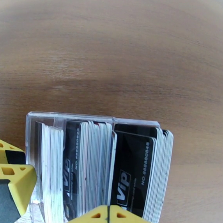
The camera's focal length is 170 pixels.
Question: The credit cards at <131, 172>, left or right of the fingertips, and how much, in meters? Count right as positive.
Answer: 0.01

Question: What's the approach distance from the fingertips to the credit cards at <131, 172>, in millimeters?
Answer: 24

